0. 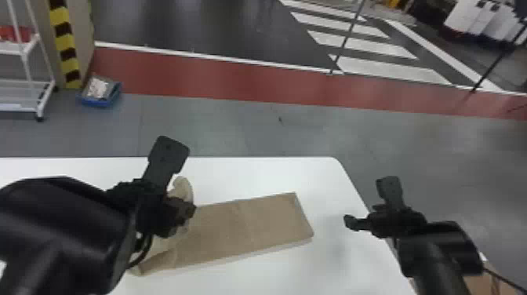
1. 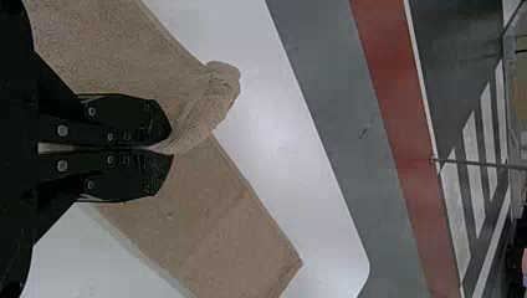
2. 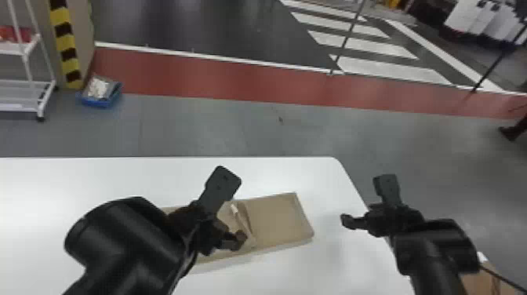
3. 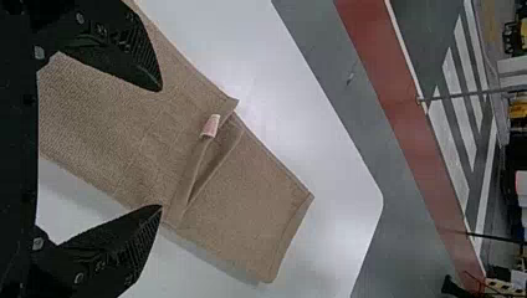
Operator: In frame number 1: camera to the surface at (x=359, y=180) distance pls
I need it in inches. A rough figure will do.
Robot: 84
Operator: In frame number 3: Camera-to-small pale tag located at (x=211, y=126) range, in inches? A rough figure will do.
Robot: 13
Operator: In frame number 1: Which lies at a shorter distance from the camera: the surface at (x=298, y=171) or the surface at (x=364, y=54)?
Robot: surface at (x=298, y=171)
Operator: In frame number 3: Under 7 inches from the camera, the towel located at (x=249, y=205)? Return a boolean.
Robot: False
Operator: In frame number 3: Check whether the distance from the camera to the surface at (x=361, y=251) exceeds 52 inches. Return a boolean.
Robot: False
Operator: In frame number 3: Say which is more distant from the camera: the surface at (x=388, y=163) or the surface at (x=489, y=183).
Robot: surface at (x=489, y=183)
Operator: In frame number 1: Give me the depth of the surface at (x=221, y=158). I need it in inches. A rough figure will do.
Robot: 16
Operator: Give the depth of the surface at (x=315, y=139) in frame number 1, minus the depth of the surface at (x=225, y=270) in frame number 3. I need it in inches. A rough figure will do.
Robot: 7
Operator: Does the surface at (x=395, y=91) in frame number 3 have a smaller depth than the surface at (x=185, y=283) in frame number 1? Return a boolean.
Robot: False
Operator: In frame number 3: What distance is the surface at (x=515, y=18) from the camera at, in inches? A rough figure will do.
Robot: 315
